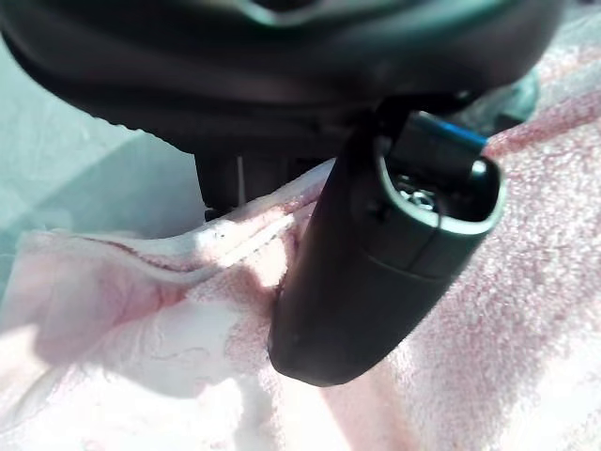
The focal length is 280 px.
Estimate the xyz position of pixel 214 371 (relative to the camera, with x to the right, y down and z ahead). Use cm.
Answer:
(-3.2, 5.0, 10.4)

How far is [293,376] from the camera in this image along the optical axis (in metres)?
0.092

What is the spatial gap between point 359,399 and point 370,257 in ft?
0.231

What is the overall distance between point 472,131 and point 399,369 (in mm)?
79

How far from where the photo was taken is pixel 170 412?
0.352 ft

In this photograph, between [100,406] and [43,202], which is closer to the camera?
[100,406]

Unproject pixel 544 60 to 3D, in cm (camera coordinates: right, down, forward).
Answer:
(8.2, -6.0, 9.6)

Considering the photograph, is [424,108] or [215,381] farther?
[215,381]

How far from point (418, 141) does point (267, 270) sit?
0.218 feet

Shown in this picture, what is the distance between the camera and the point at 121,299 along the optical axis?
0.112m

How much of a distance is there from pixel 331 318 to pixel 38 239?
13.2cm

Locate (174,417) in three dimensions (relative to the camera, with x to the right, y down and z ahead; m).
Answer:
(-0.049, 0.069, 0.108)

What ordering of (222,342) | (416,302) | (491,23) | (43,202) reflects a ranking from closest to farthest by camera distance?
(491,23) → (416,302) → (222,342) → (43,202)

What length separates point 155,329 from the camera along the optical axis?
0.343 ft

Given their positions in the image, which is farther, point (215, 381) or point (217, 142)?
point (215, 381)

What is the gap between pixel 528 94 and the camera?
5.3 cm

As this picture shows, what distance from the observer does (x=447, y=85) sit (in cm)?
4.9

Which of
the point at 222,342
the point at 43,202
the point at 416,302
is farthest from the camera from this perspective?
the point at 43,202

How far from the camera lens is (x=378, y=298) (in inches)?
2.61

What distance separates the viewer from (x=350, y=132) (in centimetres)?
6.3

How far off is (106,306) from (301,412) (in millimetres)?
87

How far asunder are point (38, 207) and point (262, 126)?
0.518 ft

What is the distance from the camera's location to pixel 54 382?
4.18 inches
